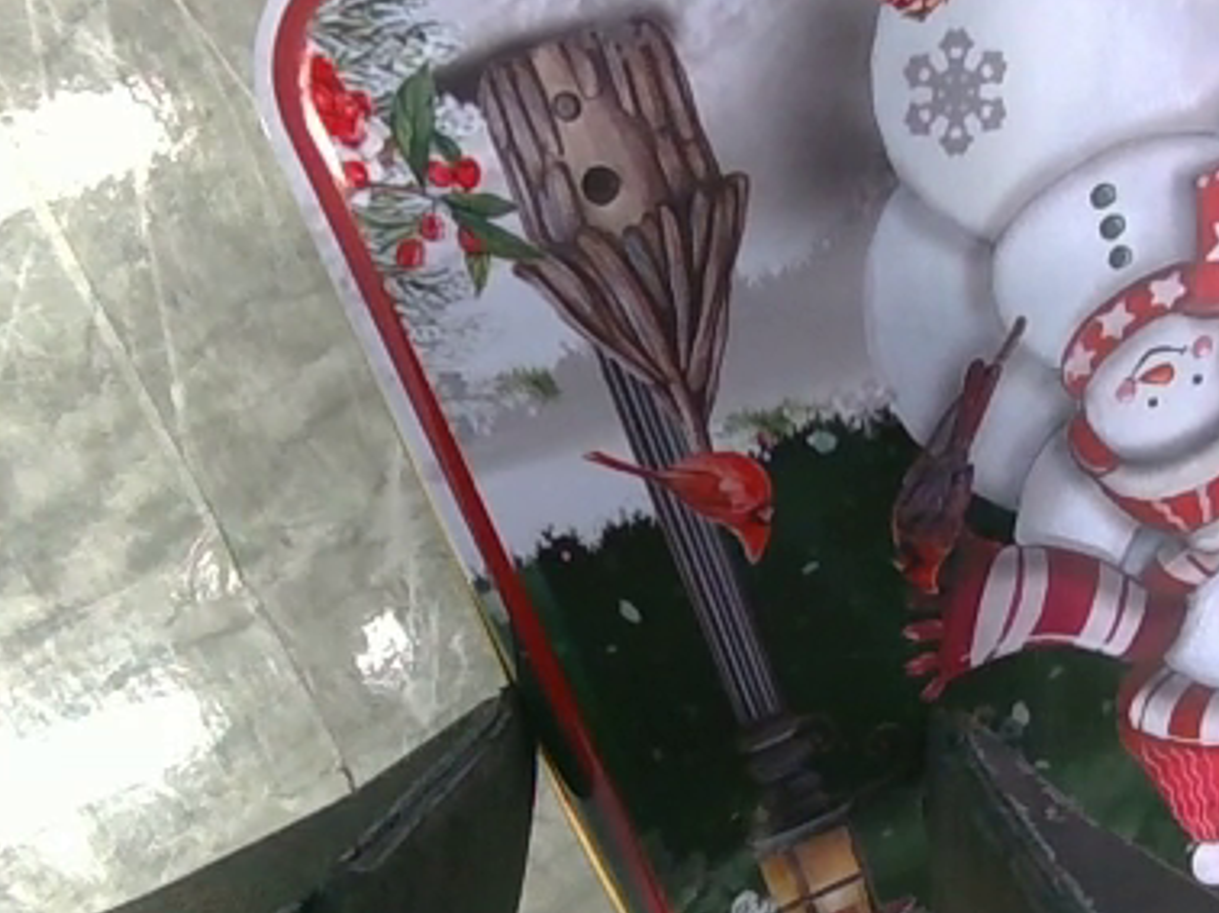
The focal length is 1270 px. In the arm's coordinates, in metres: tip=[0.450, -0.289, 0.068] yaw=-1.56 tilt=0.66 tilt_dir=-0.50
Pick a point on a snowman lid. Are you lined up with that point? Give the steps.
Snowman lid: pixel (1043, 285)
Where the gripper would land if lowered vertically: (728, 732)
Gap right in the image ≈ 0.032 m
Gap up in the image ≈ 0.052 m
Image right, in the arm's axes = (cos(yaw), sin(yaw)) = (cos(-1.56), sin(-1.56)) = (0.011, -1.000)
Image up, in the arm's axes = (-sin(yaw), cos(yaw)) = (1.000, 0.011)
Move = gap right * image right + gap up * image up = 0.032 * (0.011, -1.000) + 0.052 * (1.000, 0.011) = (0.052, -0.031) m
New position = tip + move = (0.450, -0.289) + (0.052, -0.031) = (0.502, -0.320) m
Distance to move = sqrt(0.052^2 + (-0.031)^2) = 0.061 m
Lined up (within 0.02 m)? 0.061 >= 0.02, so no
